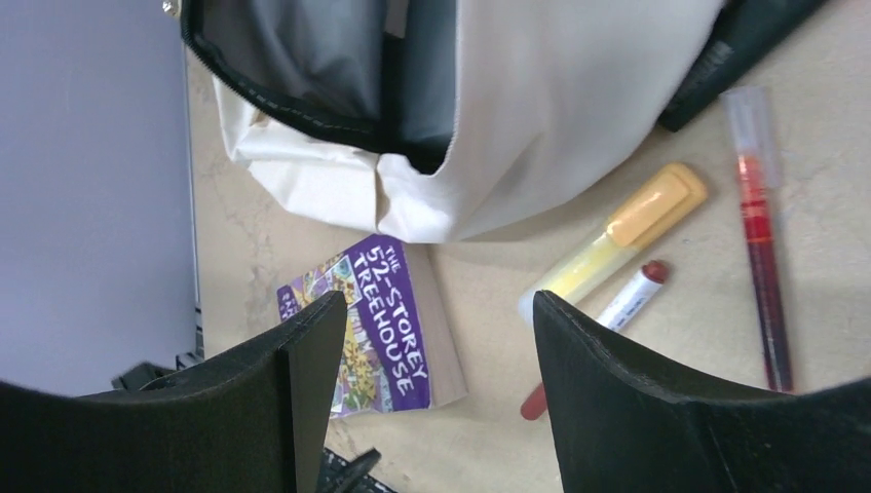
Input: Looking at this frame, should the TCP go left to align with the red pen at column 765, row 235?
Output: no
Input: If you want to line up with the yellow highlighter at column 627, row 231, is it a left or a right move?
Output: Going by the photo, right.
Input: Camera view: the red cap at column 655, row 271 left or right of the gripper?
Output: Right, that's it.
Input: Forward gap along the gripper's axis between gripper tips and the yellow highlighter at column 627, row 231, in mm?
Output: 62mm in the pointing direction.
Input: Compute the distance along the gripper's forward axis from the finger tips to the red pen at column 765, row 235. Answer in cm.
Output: About 4.0cm along the axis.
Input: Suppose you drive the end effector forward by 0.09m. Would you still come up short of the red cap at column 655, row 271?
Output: no
